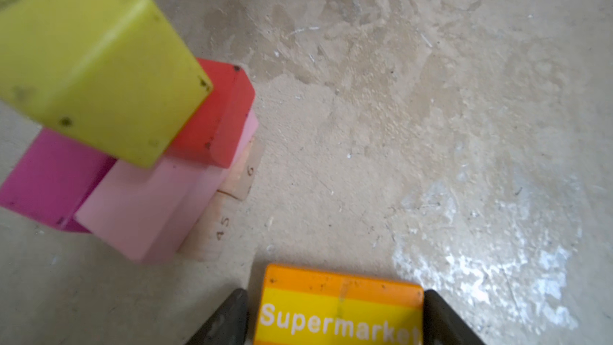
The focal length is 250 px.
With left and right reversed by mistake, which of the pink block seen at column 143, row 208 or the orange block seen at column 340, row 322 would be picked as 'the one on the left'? the orange block
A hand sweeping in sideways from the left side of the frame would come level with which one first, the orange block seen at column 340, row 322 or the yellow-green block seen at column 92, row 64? the yellow-green block
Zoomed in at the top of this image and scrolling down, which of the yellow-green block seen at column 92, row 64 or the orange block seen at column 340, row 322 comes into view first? the yellow-green block
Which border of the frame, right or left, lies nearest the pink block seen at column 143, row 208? left
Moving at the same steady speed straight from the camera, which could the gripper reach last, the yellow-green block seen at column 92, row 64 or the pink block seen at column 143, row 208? the pink block
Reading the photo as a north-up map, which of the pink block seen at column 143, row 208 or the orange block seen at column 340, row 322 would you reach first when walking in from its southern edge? the orange block
